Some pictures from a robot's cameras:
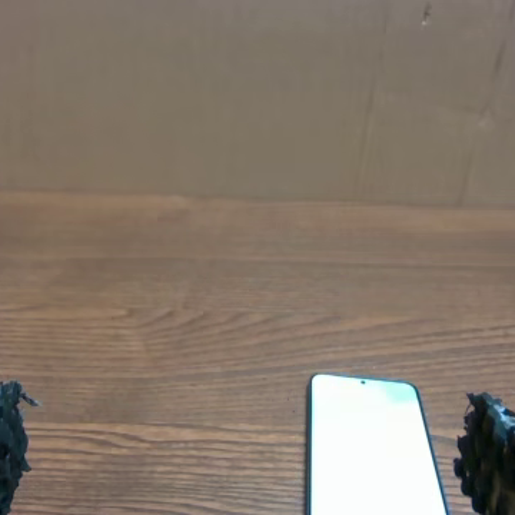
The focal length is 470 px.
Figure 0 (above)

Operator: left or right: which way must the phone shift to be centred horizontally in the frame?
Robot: Left
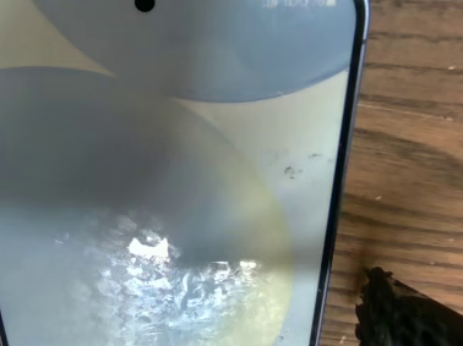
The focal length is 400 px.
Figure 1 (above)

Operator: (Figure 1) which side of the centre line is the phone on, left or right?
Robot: Left
